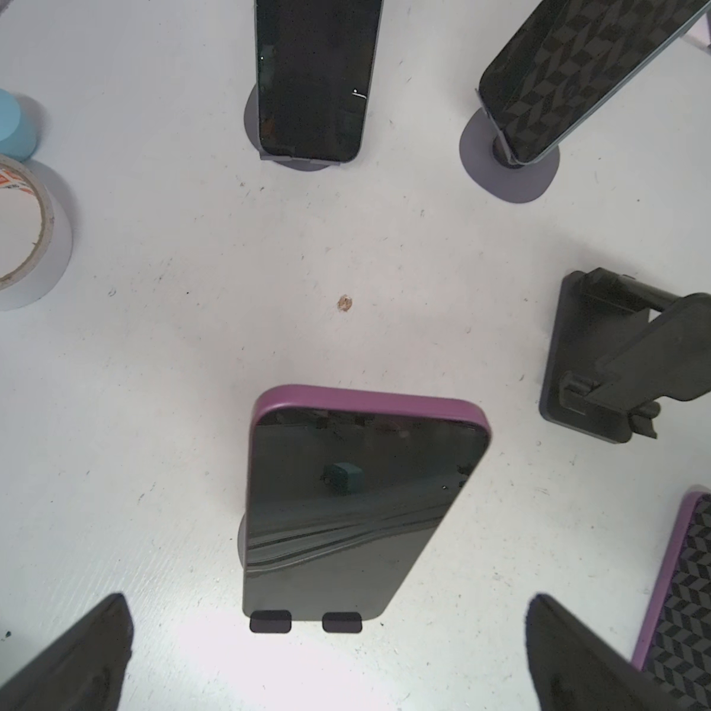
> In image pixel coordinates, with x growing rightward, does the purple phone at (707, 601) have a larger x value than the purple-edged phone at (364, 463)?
Yes.
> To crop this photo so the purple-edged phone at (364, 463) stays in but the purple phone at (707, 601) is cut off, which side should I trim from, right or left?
Right.
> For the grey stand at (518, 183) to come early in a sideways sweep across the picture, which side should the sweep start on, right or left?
Right.
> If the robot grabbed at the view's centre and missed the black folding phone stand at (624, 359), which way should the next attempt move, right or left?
Right.
